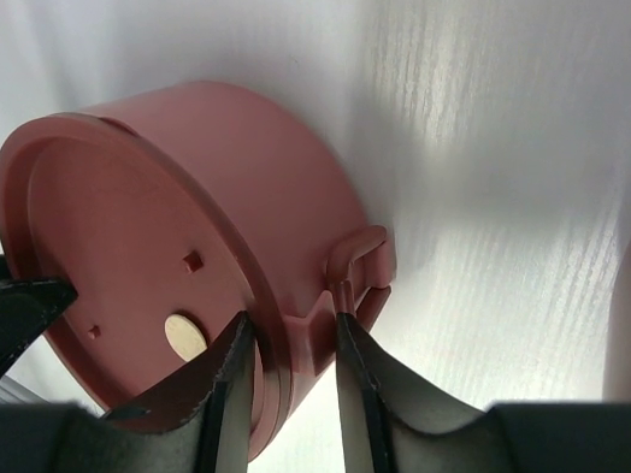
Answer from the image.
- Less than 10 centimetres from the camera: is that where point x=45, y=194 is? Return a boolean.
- False
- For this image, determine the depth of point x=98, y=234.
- 17.1 centimetres.
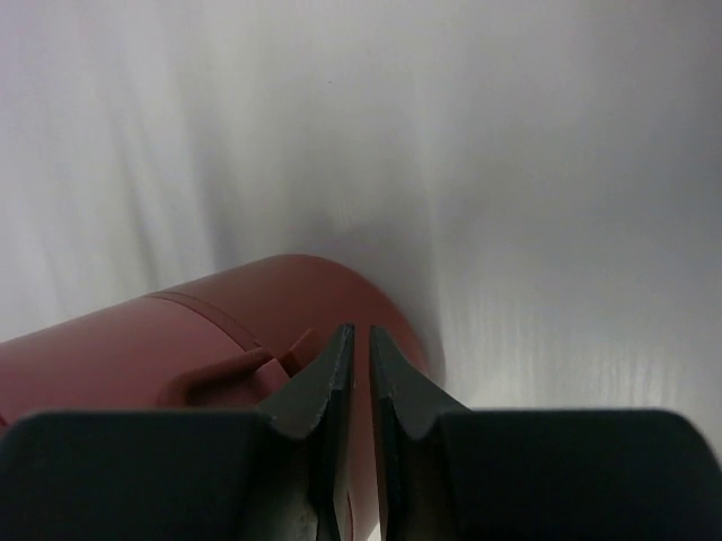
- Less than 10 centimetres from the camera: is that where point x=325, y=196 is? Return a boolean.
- False
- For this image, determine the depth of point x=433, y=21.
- 17.7 centimetres.
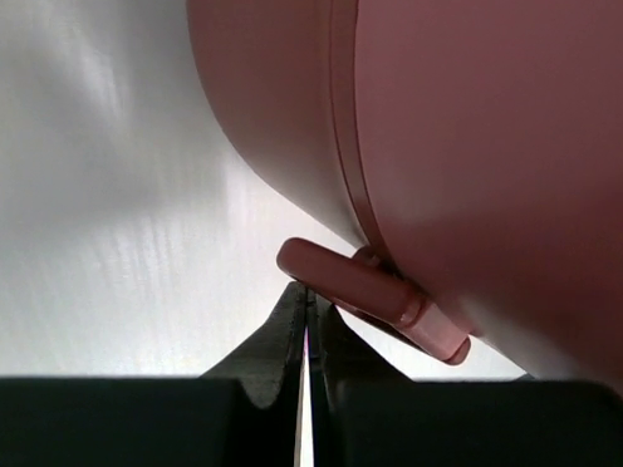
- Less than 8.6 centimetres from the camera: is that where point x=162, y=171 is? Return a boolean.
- False
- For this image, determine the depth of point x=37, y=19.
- 12.8 centimetres.
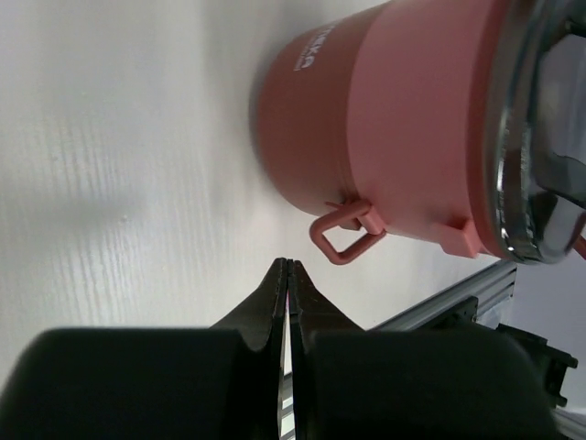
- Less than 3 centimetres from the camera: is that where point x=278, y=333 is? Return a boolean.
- False
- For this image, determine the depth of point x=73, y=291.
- 19.8 centimetres.
